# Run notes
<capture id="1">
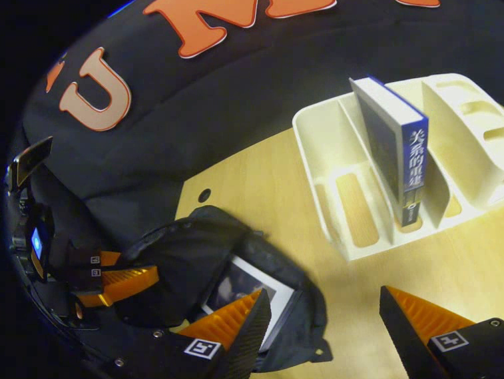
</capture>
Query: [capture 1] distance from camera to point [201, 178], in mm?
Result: 756 millimeters
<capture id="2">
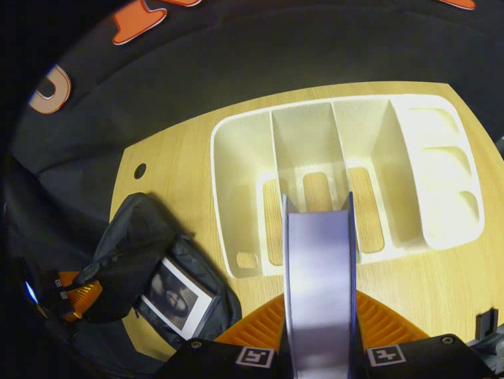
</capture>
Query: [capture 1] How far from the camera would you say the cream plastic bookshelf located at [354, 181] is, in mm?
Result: 382 millimeters
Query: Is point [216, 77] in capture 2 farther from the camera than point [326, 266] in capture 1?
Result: Yes
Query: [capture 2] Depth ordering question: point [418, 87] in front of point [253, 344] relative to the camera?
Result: No
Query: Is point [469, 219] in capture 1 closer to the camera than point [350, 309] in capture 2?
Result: No
